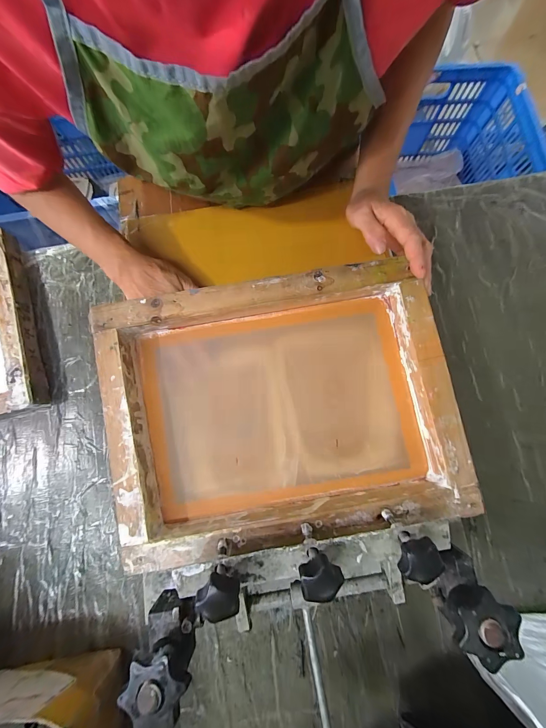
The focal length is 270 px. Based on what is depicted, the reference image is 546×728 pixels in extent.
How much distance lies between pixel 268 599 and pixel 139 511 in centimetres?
14.6

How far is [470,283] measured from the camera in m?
0.405

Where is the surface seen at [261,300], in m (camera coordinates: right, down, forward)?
(-0.012, -0.066, 0.286)

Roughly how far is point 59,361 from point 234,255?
294 mm

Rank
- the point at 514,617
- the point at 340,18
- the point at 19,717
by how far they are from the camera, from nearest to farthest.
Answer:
the point at 340,18
the point at 514,617
the point at 19,717

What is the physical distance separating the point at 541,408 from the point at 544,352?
0.263ft

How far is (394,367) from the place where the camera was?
308 mm

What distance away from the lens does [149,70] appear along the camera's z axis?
0.159 meters

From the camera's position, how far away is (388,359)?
30.9 centimetres

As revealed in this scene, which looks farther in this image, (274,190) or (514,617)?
(274,190)

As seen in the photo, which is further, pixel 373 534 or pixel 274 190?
pixel 274 190

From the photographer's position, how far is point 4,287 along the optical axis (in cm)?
37.7

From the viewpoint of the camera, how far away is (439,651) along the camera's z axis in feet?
1.055

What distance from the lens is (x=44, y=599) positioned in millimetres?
338

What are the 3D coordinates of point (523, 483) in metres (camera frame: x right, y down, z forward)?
(0.329, 0.157, 0.355)

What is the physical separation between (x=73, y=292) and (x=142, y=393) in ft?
0.764

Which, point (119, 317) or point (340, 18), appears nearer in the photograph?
point (340, 18)

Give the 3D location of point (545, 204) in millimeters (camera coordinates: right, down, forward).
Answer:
(422, -247, 420)

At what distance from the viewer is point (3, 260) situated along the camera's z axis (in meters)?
0.384

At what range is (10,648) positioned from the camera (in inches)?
12.82

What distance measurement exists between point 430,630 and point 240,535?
0.276 m

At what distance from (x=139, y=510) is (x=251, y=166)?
350mm

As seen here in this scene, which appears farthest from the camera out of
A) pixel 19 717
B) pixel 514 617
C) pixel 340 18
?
pixel 19 717
